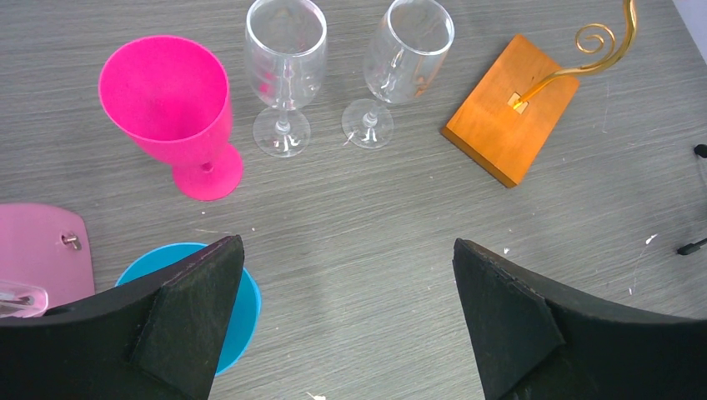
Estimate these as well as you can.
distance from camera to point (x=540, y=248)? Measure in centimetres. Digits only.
46.1
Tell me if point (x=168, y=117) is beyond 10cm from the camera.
yes
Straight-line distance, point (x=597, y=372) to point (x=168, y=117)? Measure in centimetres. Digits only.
34.2
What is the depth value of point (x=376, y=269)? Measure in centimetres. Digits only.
41.0
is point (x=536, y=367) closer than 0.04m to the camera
no
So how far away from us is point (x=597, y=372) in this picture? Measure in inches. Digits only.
2.5
